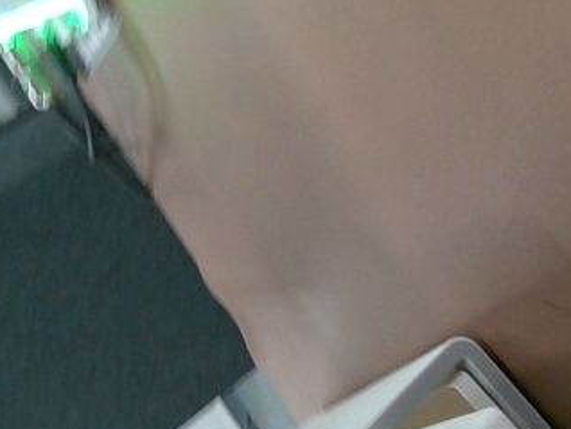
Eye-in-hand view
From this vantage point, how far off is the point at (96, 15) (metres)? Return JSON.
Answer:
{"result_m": 0.58}
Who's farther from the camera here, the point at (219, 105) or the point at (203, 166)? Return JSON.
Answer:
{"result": "point at (203, 166)"}
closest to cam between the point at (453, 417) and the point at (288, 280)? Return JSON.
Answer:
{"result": "point at (453, 417)"}
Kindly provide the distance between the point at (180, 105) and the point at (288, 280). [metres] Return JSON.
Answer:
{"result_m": 0.17}
